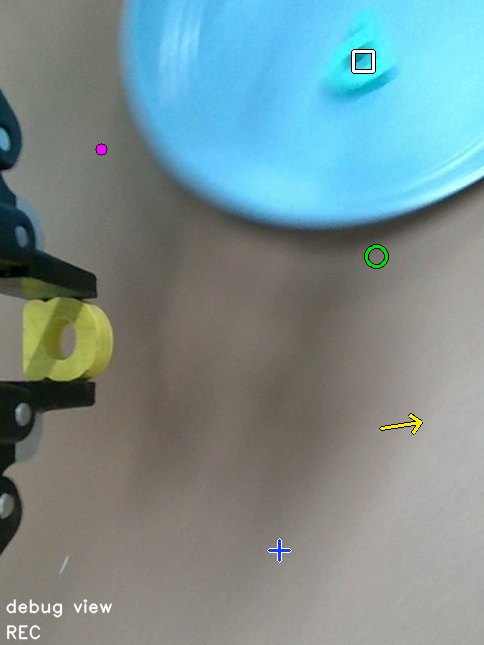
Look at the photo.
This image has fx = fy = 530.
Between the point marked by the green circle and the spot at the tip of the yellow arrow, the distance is 7 centimetres.
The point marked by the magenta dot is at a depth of 28 centimetres.
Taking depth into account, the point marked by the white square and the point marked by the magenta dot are 13 centimetres apart.
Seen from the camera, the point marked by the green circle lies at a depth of 22 centimetres.
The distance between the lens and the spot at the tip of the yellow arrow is 20 centimetres.
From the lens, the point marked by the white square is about 23 centimetres away.
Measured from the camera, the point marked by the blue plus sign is 21 centimetres away.
